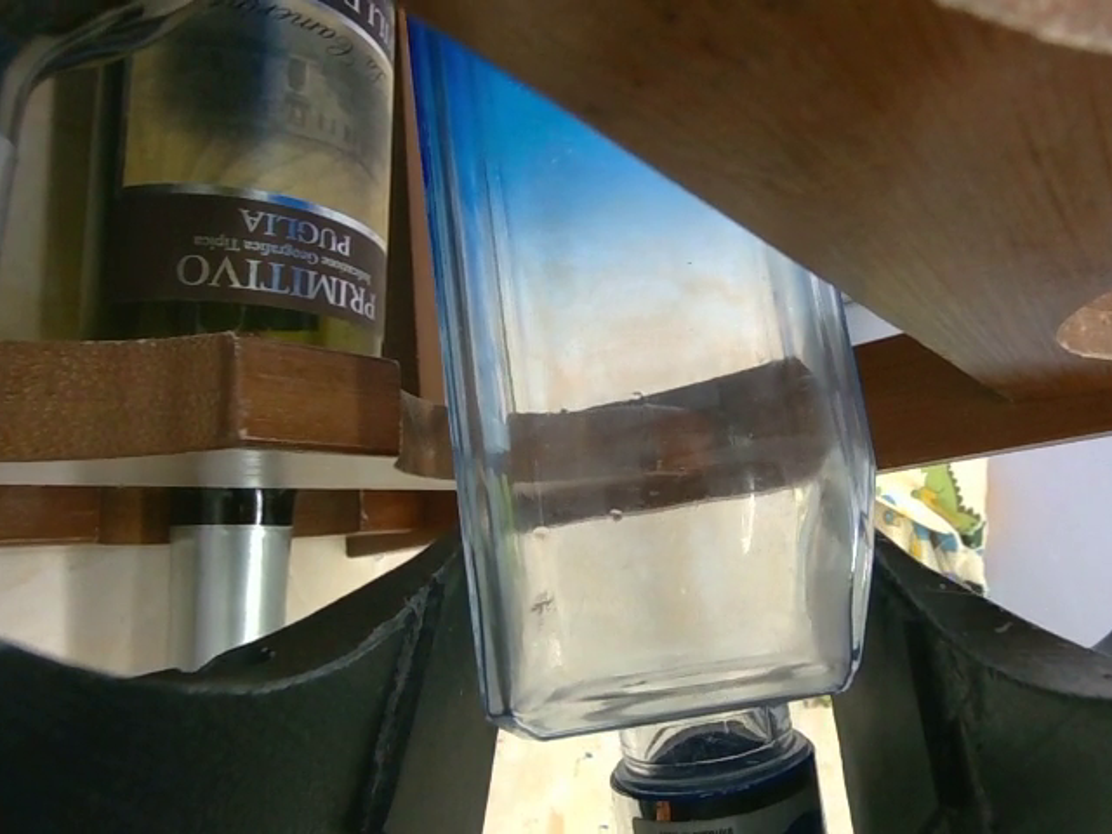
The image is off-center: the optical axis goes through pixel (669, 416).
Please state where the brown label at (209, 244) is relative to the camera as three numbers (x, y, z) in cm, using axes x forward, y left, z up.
(18.1, 11.2, 4.2)
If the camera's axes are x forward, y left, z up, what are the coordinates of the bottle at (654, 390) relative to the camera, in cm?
(9.9, 0.2, 0.4)
